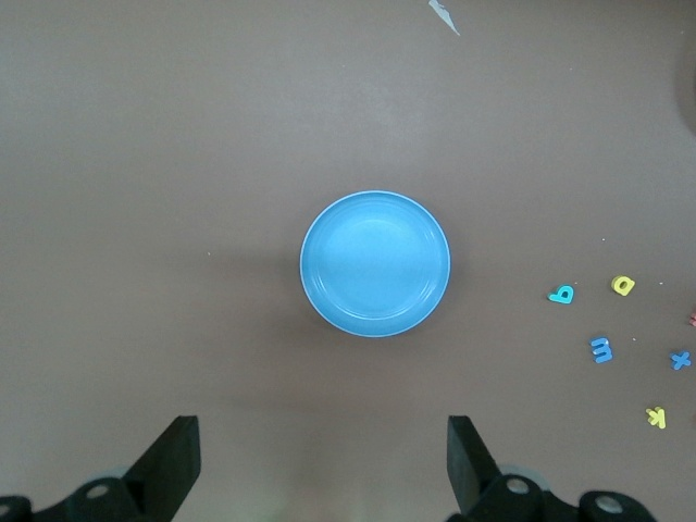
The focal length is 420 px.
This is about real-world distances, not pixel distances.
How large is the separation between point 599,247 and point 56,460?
85.3 cm

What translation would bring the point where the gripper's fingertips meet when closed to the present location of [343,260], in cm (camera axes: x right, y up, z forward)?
(-0.1, 6.9, 40.3)

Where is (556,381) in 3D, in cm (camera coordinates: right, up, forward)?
(29.9, -16.9, 61.2)

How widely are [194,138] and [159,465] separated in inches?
19.63

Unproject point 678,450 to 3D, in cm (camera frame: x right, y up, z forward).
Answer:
(49.7, -28.2, 63.7)

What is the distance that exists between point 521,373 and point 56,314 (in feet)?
2.196

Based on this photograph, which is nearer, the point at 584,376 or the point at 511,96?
the point at 511,96

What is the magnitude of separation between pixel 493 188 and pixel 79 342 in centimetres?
61.4

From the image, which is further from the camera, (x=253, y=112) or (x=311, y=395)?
(x=311, y=395)

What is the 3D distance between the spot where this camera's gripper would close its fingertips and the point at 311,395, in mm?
470

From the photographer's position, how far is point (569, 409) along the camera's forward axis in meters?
0.622

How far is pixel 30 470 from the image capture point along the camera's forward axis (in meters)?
0.637

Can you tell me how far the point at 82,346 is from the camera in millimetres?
598

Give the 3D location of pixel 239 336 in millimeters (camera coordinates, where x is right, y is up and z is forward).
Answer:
(-158, -100, 596)

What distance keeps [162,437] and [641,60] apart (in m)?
0.655

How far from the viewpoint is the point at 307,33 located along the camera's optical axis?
51.7 cm

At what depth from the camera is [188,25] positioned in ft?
1.687

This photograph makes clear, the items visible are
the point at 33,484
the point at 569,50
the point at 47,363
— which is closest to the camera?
the point at 569,50

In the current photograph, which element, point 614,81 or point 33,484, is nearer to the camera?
point 614,81

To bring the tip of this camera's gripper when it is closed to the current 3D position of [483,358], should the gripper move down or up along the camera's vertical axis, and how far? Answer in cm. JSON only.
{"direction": "down", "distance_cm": 7.1}

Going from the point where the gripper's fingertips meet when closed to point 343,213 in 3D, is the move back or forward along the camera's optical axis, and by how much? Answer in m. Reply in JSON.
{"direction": "forward", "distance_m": 0.386}

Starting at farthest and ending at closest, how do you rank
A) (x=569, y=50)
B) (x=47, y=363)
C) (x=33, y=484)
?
(x=33, y=484)
(x=47, y=363)
(x=569, y=50)

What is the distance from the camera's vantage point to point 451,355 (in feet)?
1.978

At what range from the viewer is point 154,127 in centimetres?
53.8

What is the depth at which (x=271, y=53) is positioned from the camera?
521mm

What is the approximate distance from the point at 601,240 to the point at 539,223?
3.58 inches

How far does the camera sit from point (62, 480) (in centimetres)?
64.1
